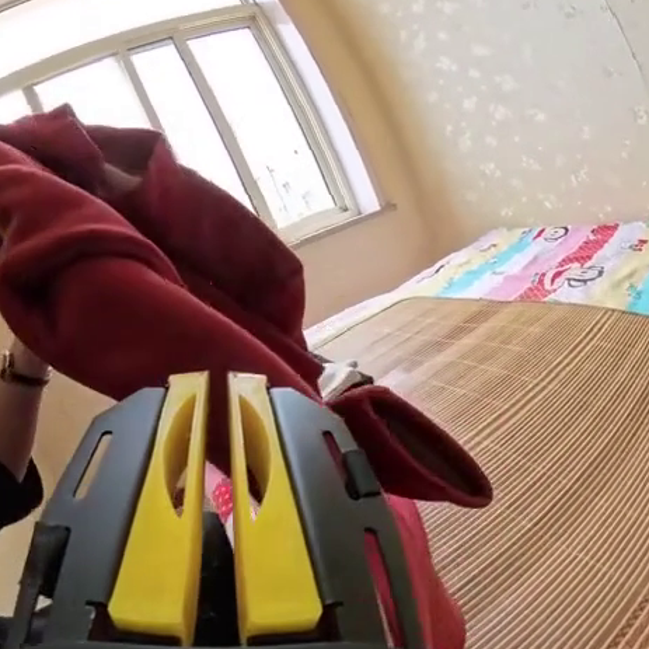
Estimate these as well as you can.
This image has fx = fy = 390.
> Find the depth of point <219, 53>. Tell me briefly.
Around 7.0 ft.
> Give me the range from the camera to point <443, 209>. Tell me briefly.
Roughly 7.6 ft from the viewpoint.
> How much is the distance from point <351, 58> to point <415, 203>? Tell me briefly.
~3.3 ft
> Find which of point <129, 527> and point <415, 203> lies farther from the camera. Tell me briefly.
Point <415, 203> is deeper.
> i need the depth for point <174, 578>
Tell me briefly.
Close to 0.2 ft.
